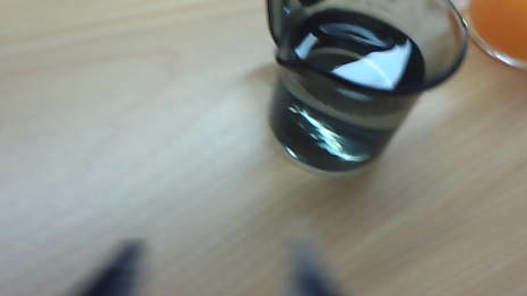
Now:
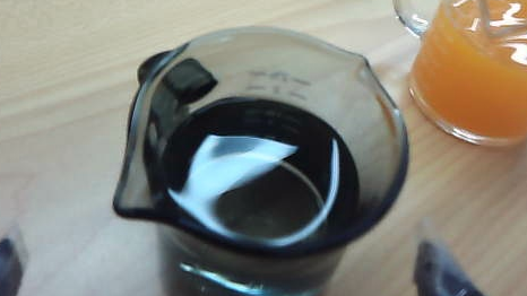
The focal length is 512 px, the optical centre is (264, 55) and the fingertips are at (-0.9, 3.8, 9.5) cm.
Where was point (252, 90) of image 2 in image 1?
[351, 3]
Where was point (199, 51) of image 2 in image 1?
out of view
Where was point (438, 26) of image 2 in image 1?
out of view
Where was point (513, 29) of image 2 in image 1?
out of view
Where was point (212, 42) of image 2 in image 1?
out of view
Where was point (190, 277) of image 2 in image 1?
[294, 117]
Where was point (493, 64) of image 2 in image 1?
out of view
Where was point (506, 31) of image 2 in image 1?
out of view
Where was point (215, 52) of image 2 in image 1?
out of view
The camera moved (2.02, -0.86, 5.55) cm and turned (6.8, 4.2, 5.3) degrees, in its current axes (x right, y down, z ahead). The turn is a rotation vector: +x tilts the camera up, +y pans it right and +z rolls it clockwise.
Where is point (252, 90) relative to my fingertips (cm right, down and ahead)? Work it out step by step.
Match in image 1: (351, 3)
Lens distortion: small
Without the rotation = (351, 3) rotated by (-6.8, -4.2, -5.3) degrees = (310, 58)
Shift in x = 310 - 252 = 58 px
Pixels from centre = 310 - 264 = 46 px
Depth = (focal length · move right - pixels from centre · move ahead) / shift = (512 · 2.02 - 46 · 5.55) / 58 = (1034.24 - 255.3) / 58 = 778.94 / 58 = 13.4 cm
Right of the camera = (x - centre x) · depth / focal length = (252 - 264) · 13.4 / 512 = -0.3 cm
Down from the camera = (y - centre y) · depth / focal length = (90 - 55) · 13.4 / 512 = 0.9 cm
From the fingertips = (right, down, depth) - fingertips = (-0.3, 0.9, 13.4) - (-0.9, 3.8, 9.5) = (0.6, -2.9, 3.9) cm
Would the fingertips close on that exact spot? no
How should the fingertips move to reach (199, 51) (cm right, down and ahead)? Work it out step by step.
Match in image 1: out of view, so can't triangulate
Depth by eye ≈ 13.1 cm
Right of the camera = (x - centre x) · depth / focal length = (199 - 264) · 13.1 / 512 = -1.7 cm
Down from the camera = (y - centre y) · depth / focal length = (51 - 55) · 13.1 / 512 = -0.1 cm
From the fingertips = (right, down, depth) - fingertips = (-1.7, -0.1, 13.1) - (-0.9, 3.8, 9.5) = (-0.8, -3.9, 3.6) cm
Would the fingertips close on that exact spot? no
